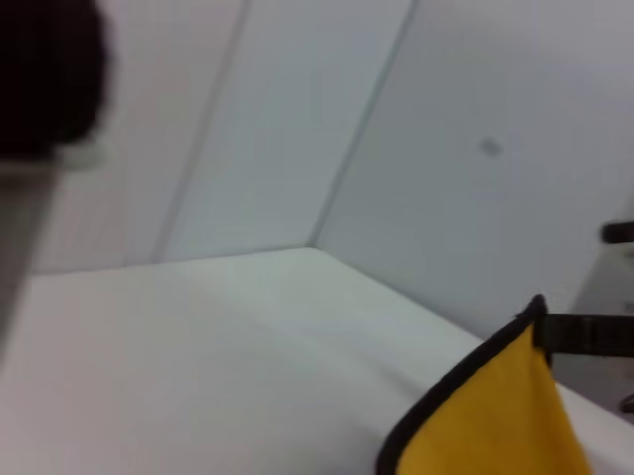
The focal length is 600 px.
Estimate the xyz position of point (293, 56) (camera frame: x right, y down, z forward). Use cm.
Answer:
(-1.8, -19.8, 65.4)

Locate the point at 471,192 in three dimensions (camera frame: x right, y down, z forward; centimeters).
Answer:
(22.8, -6.8, 85.9)

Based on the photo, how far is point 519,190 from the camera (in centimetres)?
83.9

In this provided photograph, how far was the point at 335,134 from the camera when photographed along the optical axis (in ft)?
2.724

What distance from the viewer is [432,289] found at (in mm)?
893

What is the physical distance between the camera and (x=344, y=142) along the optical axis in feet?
2.849

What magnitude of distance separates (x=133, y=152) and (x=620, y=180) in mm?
626

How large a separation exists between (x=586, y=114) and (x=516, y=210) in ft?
0.499

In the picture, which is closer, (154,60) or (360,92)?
(154,60)

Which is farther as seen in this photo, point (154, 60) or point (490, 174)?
point (490, 174)

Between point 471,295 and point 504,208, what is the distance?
0.134 metres

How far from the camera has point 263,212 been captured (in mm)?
765

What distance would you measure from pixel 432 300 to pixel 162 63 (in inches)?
21.68

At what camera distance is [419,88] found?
85.9cm

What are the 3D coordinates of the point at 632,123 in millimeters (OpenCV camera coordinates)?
(416, -151, 787)

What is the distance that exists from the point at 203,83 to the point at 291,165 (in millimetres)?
235

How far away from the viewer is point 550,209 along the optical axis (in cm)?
83.0

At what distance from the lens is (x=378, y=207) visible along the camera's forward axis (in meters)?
0.902

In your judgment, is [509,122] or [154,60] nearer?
[154,60]

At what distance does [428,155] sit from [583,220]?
0.739 feet

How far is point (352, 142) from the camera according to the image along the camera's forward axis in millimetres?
893
